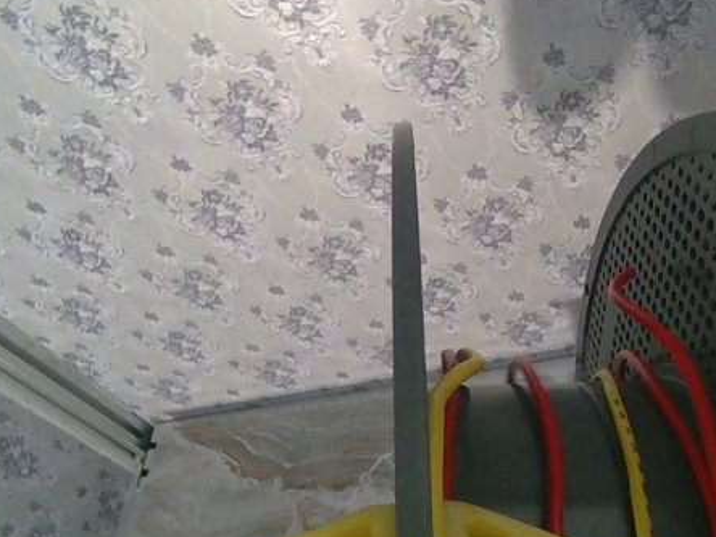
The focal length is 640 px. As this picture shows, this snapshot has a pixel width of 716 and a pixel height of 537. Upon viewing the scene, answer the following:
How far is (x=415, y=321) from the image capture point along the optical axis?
0.07 meters

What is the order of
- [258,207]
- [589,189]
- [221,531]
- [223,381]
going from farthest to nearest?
[223,381], [221,531], [258,207], [589,189]

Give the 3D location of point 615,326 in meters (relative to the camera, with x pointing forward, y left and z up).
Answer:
(0.179, -0.075, -0.017)

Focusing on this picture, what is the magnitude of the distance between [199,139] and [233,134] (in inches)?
0.86

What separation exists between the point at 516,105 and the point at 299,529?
0.38m

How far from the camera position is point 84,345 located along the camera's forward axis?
57.5 cm

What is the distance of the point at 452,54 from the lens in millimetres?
337

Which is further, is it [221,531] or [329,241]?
[221,531]

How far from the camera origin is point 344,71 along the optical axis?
0.35m

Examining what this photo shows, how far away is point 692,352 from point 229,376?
0.51m

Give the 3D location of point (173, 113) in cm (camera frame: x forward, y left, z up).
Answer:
(38.0, 10.7, 8.9)

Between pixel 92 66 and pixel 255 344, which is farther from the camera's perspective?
pixel 255 344

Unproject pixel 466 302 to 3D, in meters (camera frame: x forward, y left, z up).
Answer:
(0.494, -0.086, -0.027)

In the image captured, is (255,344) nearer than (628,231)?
No

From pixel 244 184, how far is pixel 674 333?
31.8cm

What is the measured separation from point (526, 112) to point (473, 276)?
14.7 centimetres

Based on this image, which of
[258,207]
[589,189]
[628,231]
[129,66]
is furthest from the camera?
[258,207]

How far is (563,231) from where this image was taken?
0.43 meters

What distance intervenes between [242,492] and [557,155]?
0.40 meters

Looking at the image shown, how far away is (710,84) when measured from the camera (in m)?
0.34

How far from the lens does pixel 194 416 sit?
64.3 cm

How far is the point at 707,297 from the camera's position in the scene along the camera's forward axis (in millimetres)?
132

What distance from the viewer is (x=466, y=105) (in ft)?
1.18
